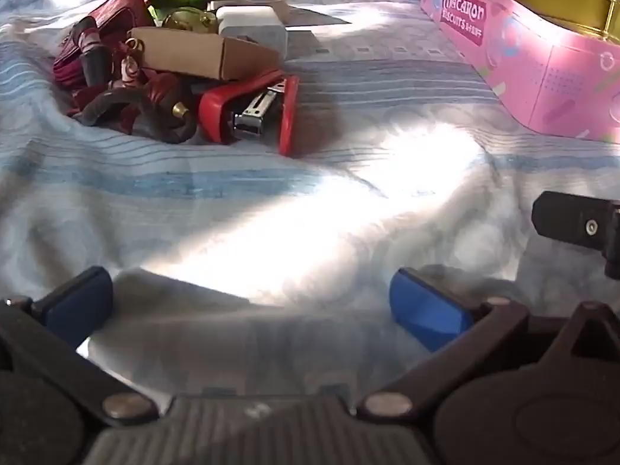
(1) Set the gripper width for the brown cardboard box seen at (182,52): how wide is it?
Solution: About 2.2 centimetres.
(2) Give me the depth of the brown cardboard box seen at (182,52).
Solution: About 22.9 centimetres.
